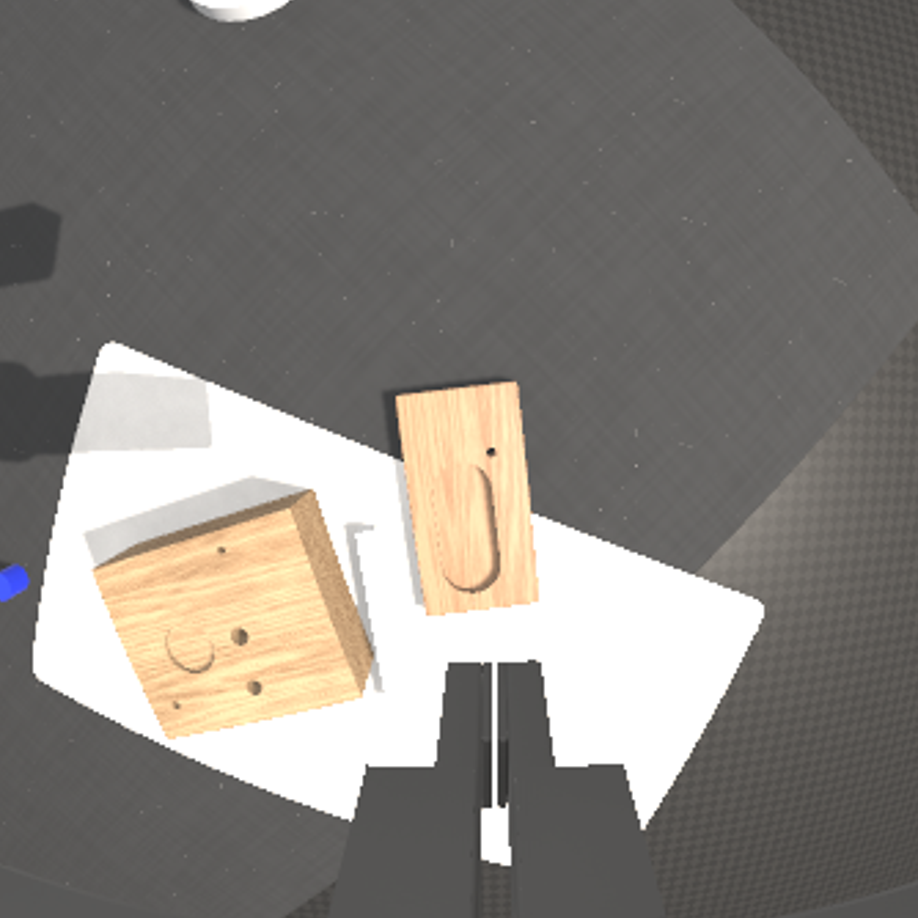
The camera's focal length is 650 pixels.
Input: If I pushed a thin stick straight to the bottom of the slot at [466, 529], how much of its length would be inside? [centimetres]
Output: 0.8 centimetres
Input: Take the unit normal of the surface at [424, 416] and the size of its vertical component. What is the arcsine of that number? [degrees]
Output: 90°
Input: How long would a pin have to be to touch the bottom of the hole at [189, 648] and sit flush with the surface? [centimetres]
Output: 0.4 centimetres
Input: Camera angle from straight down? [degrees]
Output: 7°
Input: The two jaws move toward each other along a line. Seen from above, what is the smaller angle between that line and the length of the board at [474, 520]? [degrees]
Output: 84°
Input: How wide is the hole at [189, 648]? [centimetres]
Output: 3.0 centimetres
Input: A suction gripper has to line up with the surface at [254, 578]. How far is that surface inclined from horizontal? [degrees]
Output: 0°
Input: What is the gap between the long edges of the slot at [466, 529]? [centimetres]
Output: 3.4 centimetres
